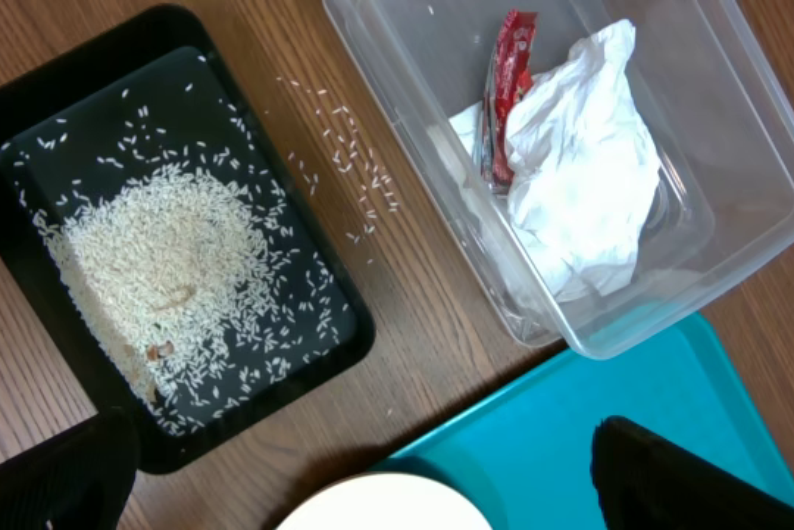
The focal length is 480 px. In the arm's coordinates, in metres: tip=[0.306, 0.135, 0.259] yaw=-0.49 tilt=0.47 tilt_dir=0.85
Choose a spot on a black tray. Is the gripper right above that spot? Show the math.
Black tray: at (155, 56)
Where the gripper would land: (327, 313)
Gap right in the picture ≈ -0.125 m
Gap up in the picture ≈ 0.185 m
Picture right, in the arm's axes = (cos(yaw), sin(yaw)) = (cos(-0.49), sin(-0.49)) = (0.882, -0.471)
Picture up, in the arm's axes = (-sin(yaw), cos(yaw)) = (0.471, 0.882)
Move = gap right · picture right + gap up · picture up = -0.125 · (0.882, -0.471) + 0.185 · (0.471, 0.882) = (-0.023, 0.222) m
Target = tip + move = (0.306, 0.135) + (-0.023, 0.222) = (0.283, 0.357) m
Length of the move = √((-0.023)² + 0.222²) = 0.223 m
Lined up (within 0.02 m)? 0.223 ≥ 0.02, so no
